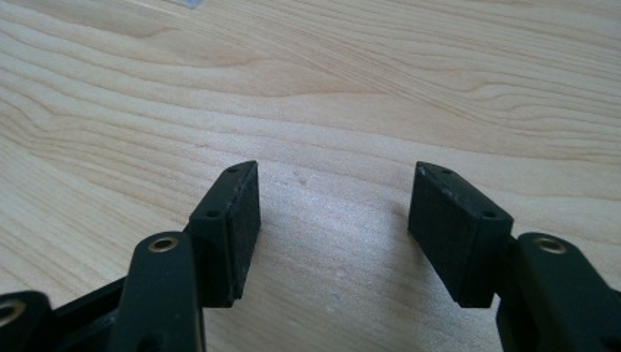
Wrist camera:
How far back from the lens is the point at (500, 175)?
about 11.6cm

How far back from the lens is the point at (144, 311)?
about 4.7cm

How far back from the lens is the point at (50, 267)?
about 9.8cm

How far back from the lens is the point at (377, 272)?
about 9.8cm

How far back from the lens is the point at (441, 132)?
about 12.5cm

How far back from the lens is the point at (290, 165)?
about 11.7cm

